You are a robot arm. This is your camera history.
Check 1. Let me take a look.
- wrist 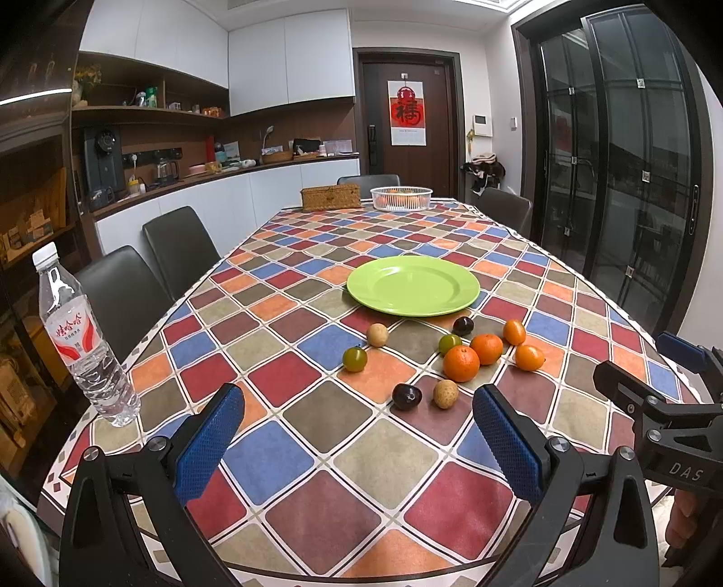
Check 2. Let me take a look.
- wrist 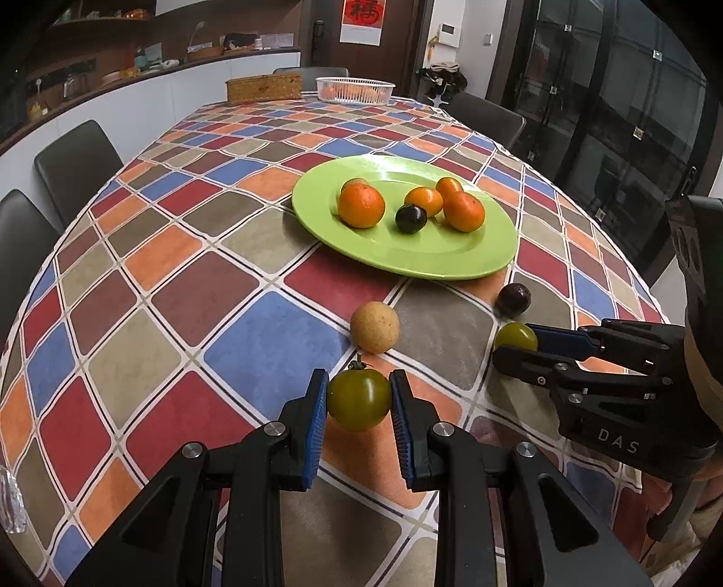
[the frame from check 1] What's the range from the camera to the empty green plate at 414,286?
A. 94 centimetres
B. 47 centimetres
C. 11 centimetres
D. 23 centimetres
B. 47 centimetres
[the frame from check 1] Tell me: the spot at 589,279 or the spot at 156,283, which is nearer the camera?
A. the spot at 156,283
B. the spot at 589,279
A. the spot at 156,283
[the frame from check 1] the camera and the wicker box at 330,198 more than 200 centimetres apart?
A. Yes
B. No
B. No
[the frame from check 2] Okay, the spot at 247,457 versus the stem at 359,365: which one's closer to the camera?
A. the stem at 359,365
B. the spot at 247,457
B. the spot at 247,457
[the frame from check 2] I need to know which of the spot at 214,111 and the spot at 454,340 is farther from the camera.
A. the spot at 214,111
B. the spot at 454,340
A. the spot at 214,111
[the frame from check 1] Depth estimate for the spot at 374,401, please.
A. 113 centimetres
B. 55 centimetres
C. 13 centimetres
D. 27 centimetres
D. 27 centimetres
